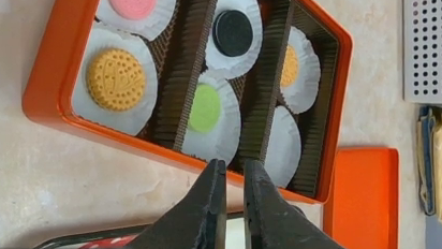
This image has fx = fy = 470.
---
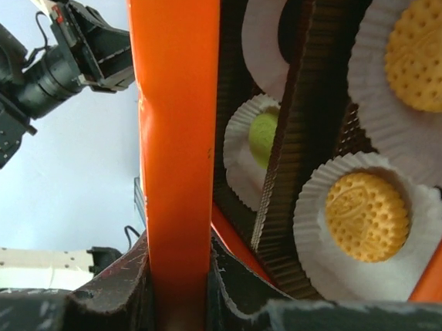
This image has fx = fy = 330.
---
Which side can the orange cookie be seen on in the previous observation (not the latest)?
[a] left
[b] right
a
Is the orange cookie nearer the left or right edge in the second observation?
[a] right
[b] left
a
